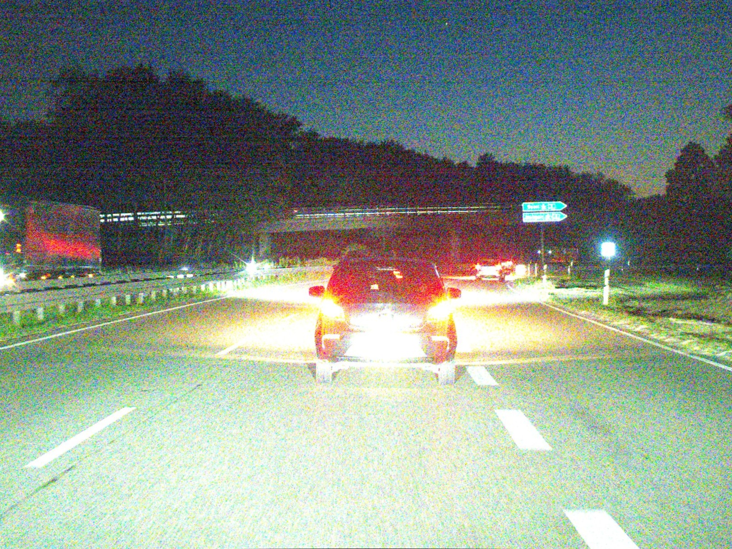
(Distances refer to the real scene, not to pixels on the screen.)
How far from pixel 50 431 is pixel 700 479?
5.46 m

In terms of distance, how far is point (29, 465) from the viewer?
11193 millimetres

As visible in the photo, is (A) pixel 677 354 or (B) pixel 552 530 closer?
(B) pixel 552 530

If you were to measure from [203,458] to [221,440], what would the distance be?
1.00 meters

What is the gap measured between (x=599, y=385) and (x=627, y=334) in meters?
11.7

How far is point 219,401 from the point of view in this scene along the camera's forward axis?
52.3 ft

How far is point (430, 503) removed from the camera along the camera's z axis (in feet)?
31.6

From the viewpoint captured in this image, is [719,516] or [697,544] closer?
[697,544]

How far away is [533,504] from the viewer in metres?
9.70

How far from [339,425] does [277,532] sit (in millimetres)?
5333

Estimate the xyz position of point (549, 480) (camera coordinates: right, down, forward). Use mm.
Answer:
(1259, 1404, 10746)

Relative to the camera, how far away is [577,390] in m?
17.8

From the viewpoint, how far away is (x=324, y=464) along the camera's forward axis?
446 inches

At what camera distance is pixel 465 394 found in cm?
1705

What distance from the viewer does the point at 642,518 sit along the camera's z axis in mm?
9205

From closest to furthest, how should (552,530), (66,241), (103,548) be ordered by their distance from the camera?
(103,548) < (552,530) < (66,241)

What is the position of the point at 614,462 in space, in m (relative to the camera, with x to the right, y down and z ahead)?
(1.84, 1.38, 11.62)

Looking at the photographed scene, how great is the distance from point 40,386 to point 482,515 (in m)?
9.35

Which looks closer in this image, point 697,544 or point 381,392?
point 697,544

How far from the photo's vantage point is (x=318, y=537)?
8.42 meters

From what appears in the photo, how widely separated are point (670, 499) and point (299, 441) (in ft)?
12.3

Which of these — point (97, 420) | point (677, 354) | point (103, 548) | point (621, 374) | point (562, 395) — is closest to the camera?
point (103, 548)

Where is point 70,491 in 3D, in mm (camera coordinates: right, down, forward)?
(-1873, 1368, 9937)
